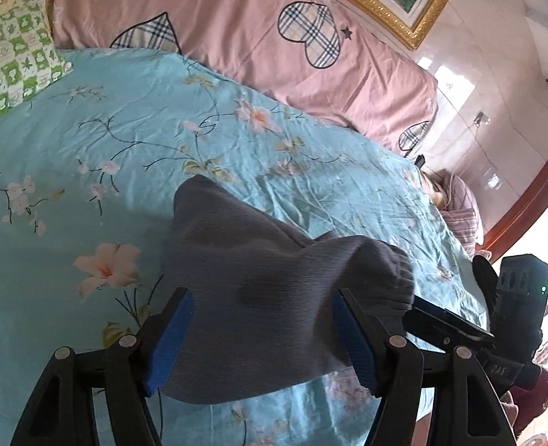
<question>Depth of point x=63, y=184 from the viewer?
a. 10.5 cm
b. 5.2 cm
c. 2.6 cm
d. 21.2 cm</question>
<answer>d.</answer>
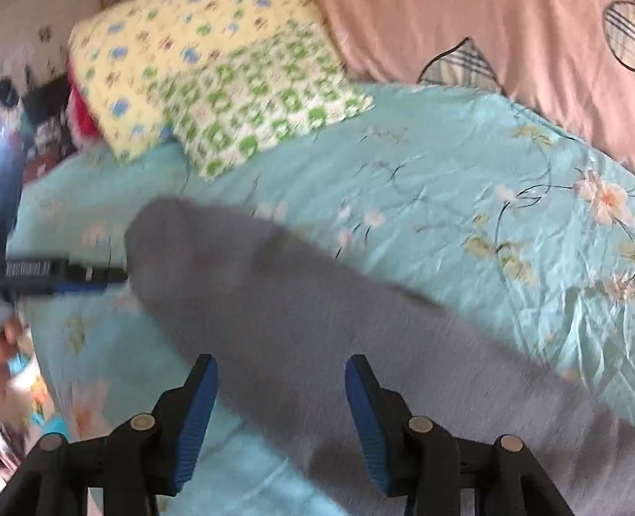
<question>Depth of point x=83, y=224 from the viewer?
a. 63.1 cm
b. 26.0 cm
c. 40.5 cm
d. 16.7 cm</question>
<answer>c.</answer>
